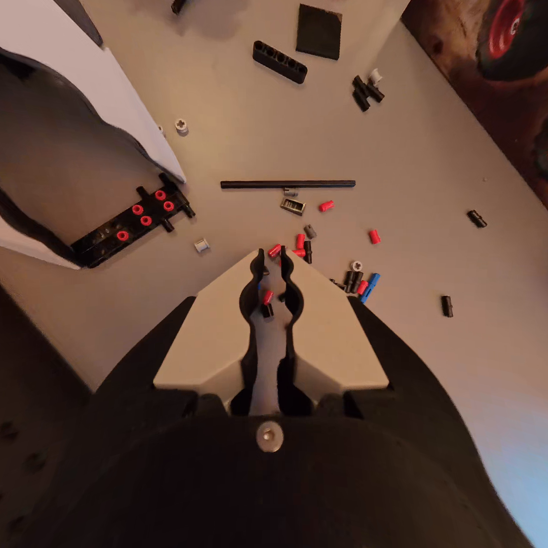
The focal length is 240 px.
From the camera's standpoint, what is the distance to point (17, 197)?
13.9 centimetres

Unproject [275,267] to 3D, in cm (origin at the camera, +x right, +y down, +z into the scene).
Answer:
(0.1, -0.5, 16.5)

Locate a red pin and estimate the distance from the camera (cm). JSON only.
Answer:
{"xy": [274, 250], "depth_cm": 15.9}

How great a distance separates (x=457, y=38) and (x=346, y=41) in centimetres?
7.6

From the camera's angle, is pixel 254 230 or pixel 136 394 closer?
pixel 136 394

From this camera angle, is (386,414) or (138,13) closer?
(386,414)

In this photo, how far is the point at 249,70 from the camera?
16.4 cm

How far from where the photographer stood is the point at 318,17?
169 mm

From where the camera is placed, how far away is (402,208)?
0.180 metres

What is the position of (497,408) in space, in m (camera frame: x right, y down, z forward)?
(0.178, 0.107, 0.188)

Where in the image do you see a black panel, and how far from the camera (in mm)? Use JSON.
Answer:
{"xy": [319, 31], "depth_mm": 169}

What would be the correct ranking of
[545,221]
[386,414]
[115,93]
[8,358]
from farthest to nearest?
[545,221] > [8,358] > [115,93] > [386,414]

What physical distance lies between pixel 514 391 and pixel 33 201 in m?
0.370

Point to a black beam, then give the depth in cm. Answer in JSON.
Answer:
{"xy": [279, 62], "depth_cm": 15.9}

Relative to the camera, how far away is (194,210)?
0.513 feet

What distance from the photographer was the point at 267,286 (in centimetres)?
16.3

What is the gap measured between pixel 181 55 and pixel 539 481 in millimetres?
421

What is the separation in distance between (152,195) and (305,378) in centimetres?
14.1

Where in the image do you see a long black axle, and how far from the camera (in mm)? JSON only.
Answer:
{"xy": [288, 184], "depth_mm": 162}

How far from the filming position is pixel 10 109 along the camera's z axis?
14.0 centimetres

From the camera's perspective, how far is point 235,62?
0.532 feet
